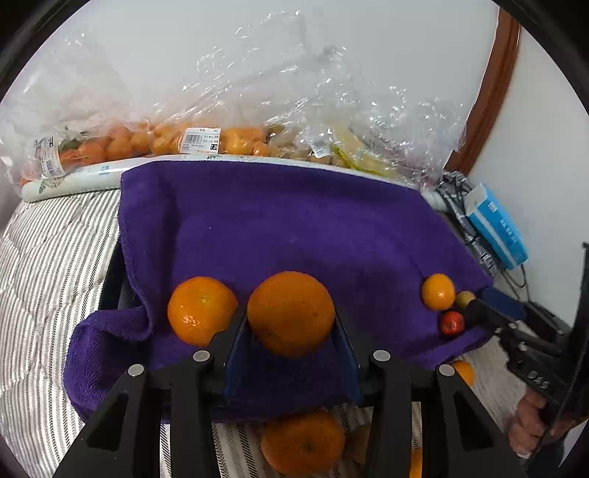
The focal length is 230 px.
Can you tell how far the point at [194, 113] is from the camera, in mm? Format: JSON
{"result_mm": 241}
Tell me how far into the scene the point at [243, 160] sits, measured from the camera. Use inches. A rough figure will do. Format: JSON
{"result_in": 8}
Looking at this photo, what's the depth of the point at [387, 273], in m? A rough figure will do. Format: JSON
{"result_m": 0.20}
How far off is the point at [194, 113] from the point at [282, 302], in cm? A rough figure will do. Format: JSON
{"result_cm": 29}
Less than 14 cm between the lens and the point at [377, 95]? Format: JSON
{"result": false}
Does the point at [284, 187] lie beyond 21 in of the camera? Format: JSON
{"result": false}
